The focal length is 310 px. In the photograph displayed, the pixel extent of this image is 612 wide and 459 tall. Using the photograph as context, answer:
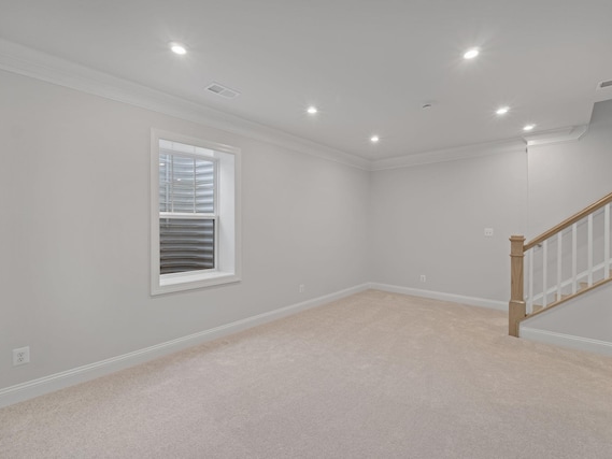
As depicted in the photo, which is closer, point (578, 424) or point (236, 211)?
point (578, 424)

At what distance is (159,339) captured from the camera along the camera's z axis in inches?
117

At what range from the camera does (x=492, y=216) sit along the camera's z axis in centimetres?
449

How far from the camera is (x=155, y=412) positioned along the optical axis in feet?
6.79

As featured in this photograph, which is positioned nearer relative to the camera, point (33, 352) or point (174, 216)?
point (33, 352)

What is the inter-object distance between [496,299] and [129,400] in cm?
466

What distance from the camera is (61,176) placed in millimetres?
2419

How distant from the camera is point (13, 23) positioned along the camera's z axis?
6.33ft

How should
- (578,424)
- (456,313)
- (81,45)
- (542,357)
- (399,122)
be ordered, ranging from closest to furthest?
(578,424)
(81,45)
(542,357)
(399,122)
(456,313)

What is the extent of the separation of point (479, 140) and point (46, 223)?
196 inches

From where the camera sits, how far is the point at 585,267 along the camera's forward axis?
370 cm

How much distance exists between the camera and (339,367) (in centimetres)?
267

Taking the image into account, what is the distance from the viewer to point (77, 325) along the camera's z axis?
2.50 meters

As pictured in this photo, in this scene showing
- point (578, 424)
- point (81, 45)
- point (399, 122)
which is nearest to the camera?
point (578, 424)

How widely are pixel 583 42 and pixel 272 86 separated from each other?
227cm

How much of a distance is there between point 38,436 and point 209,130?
9.06 feet

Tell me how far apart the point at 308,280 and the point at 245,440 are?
285 centimetres

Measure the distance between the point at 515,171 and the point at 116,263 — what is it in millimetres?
5046

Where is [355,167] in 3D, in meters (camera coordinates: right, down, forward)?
(0.91, -1.13, 5.51)

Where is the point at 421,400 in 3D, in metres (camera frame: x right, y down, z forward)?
(0.82, 1.22, 2.14)

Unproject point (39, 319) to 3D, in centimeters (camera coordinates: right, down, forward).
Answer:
(-195, 66, 233)

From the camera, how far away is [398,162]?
17.9 feet

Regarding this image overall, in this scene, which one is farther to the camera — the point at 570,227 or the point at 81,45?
the point at 570,227
